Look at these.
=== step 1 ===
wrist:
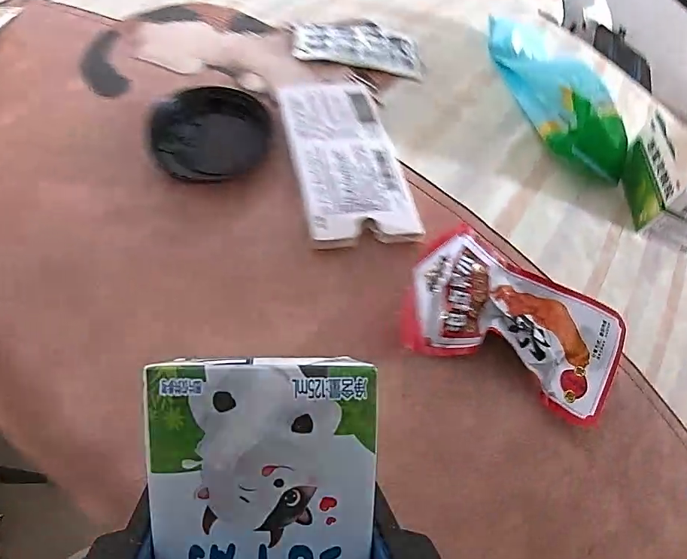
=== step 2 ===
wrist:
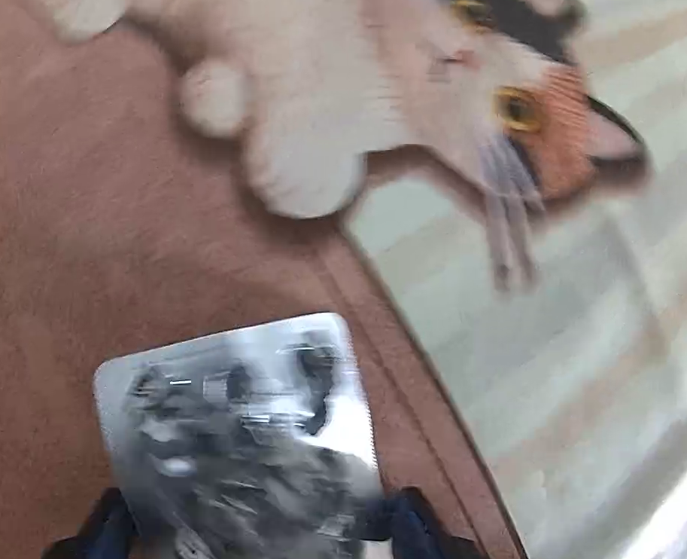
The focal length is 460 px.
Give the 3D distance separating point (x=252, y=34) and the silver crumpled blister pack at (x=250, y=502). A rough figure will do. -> Somewhere around 14 centimeters.
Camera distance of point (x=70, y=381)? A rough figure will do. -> I'd estimate 11 centimeters.
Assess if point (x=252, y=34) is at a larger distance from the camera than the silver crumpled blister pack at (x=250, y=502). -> yes
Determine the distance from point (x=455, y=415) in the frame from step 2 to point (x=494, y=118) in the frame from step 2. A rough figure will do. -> Close to 10 centimeters.
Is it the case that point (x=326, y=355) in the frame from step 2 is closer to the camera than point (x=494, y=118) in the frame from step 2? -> yes
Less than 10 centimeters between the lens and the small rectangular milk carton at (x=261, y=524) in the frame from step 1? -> yes
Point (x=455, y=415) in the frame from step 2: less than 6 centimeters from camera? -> no
